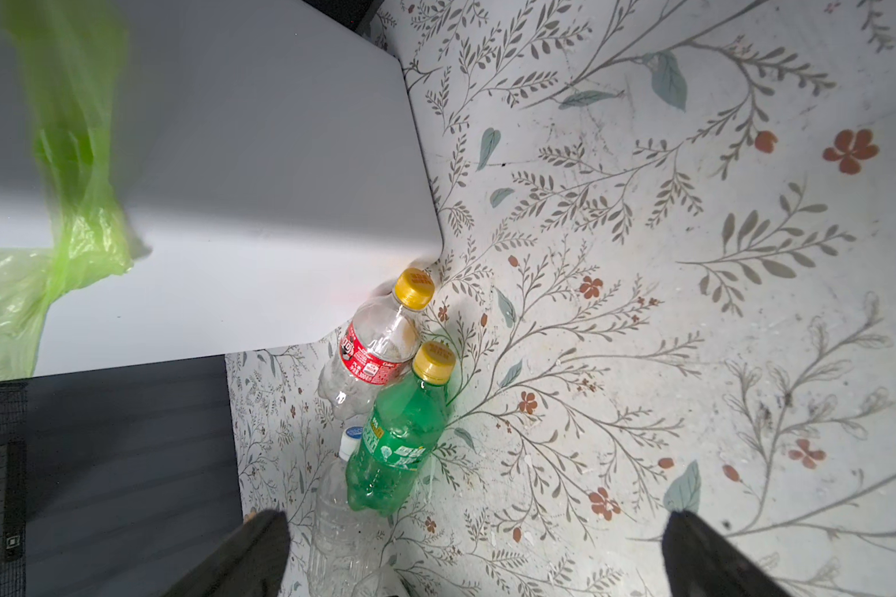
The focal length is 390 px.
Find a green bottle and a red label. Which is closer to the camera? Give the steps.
Green bottle: at (402, 430), depth: about 29.3 cm
Red label: at (375, 370), depth: about 32.6 cm
Depths: 29.3 < 32.6
Answer: green bottle
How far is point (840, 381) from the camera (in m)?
0.167
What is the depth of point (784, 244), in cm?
17.9
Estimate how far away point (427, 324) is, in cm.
35.3
